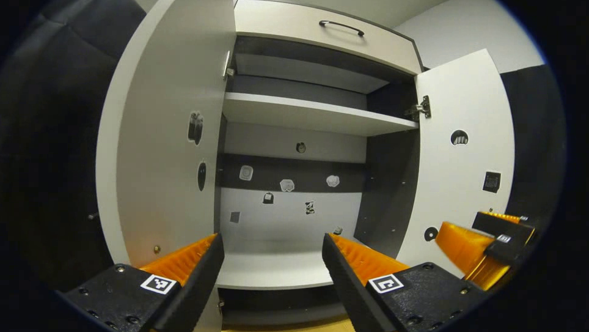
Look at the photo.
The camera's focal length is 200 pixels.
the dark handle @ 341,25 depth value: 351 millimetres
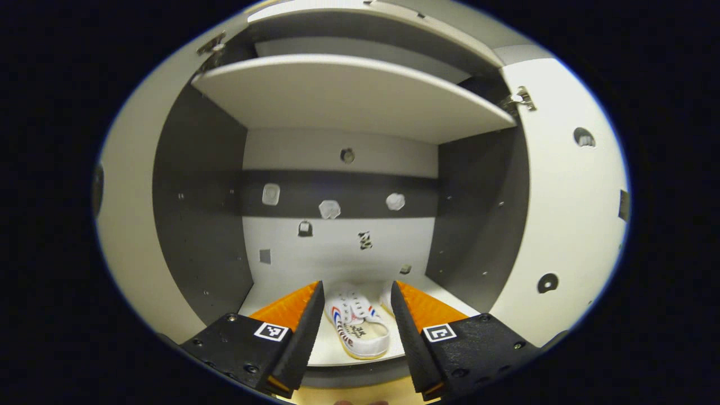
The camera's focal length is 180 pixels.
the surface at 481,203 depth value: 308 millimetres
